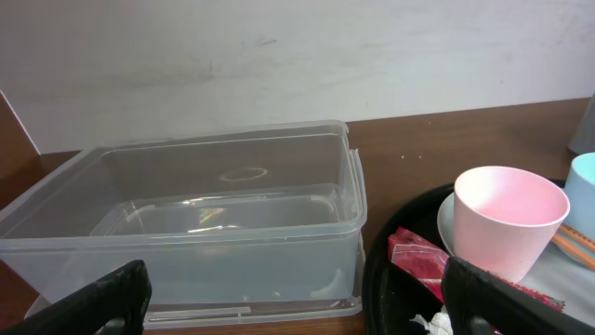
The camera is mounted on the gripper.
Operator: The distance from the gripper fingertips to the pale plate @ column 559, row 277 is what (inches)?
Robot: 11.6 inches
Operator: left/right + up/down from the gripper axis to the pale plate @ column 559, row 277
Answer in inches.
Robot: 9.1 inches right and 5.2 inches down
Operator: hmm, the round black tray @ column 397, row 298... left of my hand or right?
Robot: right
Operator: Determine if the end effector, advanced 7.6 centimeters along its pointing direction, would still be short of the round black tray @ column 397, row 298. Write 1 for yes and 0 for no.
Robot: 1
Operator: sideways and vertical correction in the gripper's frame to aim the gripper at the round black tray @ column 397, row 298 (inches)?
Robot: 3.5 inches right and 5.9 inches down
